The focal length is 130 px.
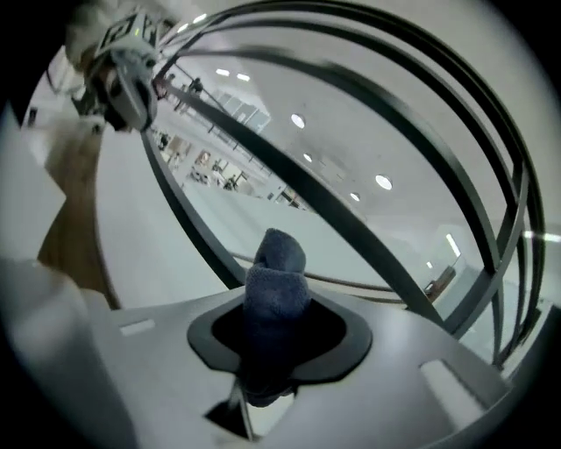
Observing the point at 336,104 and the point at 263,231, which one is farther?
the point at 336,104

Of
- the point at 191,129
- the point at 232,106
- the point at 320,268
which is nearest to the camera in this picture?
the point at 320,268

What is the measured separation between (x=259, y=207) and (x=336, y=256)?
1.174 meters

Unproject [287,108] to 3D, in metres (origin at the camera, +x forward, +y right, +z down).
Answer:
(4.138, 0.130, -4.338)

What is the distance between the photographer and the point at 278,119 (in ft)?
15.568

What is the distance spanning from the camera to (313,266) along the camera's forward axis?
160.3 cm

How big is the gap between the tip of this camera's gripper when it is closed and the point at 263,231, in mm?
1678

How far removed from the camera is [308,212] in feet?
5.310

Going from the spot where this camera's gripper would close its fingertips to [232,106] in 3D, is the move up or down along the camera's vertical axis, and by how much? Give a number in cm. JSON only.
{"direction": "up", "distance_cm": 556.2}

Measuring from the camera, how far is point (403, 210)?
3.050 m

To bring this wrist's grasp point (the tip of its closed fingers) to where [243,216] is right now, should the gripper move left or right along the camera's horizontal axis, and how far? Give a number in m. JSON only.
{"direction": "left", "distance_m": 0.567}

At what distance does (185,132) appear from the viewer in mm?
2493

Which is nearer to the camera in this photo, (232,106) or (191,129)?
(191,129)

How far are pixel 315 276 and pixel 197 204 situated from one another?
218.6cm

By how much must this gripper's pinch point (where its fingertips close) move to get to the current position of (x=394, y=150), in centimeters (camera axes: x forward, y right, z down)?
(277.2, 322.2, -212.6)

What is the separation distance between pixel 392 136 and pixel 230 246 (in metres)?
4.643

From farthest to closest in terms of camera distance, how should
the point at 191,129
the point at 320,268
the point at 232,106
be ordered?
the point at 232,106 → the point at 191,129 → the point at 320,268

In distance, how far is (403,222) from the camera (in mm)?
2838

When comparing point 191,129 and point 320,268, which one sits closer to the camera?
point 320,268

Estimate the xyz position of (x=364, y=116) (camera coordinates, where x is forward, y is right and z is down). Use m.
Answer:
(2.750, 2.233, -2.938)

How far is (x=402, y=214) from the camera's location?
9.897 feet

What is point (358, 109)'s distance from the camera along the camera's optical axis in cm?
269.5

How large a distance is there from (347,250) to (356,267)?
10.07 inches

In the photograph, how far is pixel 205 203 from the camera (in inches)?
79.03

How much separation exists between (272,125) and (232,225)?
17.237ft

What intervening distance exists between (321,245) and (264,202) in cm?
92.6

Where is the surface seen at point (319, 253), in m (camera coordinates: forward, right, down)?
(1.588, 0.445, 0.384)
